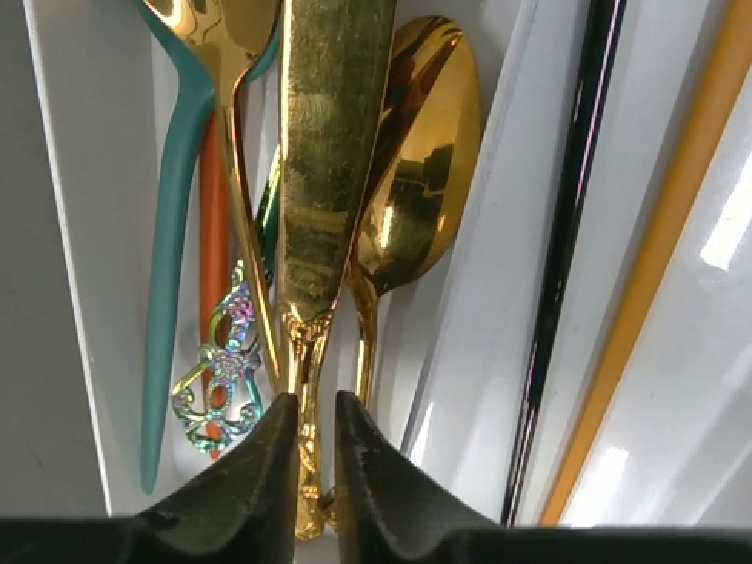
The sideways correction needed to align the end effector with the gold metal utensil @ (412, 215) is 2.0 cm right.
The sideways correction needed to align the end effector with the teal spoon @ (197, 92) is 2.2 cm left.
